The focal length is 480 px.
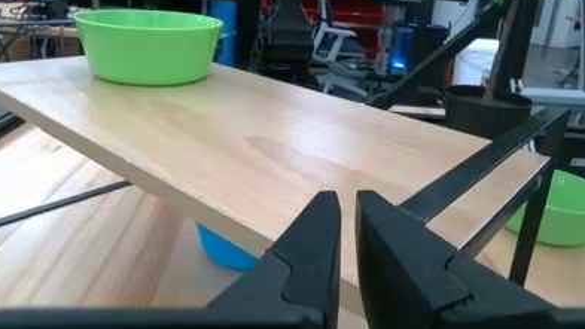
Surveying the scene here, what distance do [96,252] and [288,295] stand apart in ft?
1.40

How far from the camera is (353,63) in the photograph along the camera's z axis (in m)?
3.52

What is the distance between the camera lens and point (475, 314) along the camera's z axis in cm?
5.8

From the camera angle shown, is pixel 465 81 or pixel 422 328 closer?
pixel 422 328

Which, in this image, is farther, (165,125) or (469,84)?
(469,84)

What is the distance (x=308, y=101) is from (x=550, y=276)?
27.8 cm

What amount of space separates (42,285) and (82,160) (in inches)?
10.22

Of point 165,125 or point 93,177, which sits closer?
point 165,125

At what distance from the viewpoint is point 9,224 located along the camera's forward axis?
0.48 metres

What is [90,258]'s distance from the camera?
1.441ft

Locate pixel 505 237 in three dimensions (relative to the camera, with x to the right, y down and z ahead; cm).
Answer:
(22.0, 7.5, 49.5)

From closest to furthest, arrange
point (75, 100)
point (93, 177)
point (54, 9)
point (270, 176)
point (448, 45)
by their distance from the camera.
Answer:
point (270, 176)
point (75, 100)
point (93, 177)
point (448, 45)
point (54, 9)

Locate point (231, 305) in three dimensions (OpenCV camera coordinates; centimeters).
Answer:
(-0.7, 1.7, 6.1)

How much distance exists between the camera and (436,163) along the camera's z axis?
273mm

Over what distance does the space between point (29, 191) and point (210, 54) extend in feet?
0.94

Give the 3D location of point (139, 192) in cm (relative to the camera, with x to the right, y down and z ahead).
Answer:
(-17.5, 3.2, 56.0)

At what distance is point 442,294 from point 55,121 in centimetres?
27.9

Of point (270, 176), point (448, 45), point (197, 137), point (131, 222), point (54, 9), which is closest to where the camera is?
point (270, 176)

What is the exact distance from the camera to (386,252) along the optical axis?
81 mm

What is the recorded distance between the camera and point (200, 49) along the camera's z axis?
0.39 m

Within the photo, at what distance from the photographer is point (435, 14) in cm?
345.0

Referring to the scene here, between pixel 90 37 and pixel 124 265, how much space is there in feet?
0.65

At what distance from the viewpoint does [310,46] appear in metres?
0.71
